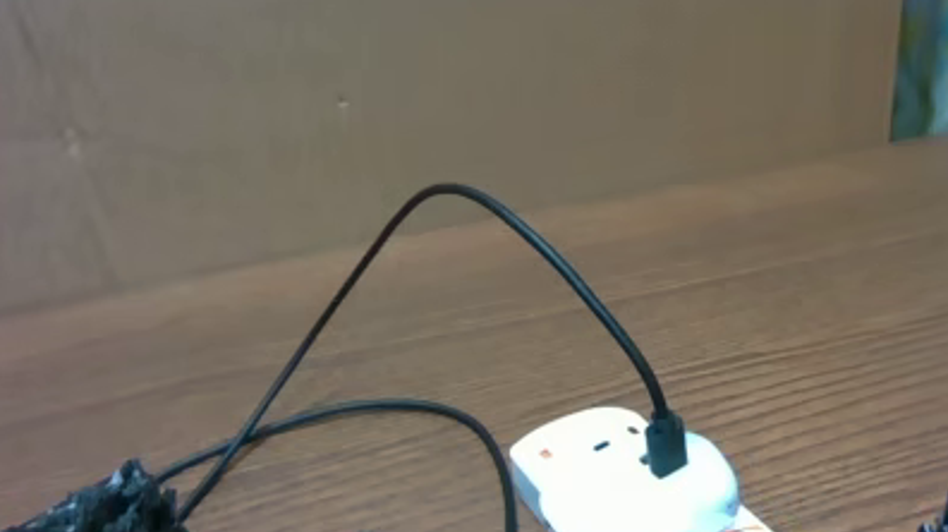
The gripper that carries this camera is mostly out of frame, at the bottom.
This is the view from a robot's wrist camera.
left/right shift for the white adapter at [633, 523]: Right by 0.022 meters
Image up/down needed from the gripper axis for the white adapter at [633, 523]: Down
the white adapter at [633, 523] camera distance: 0.264 meters
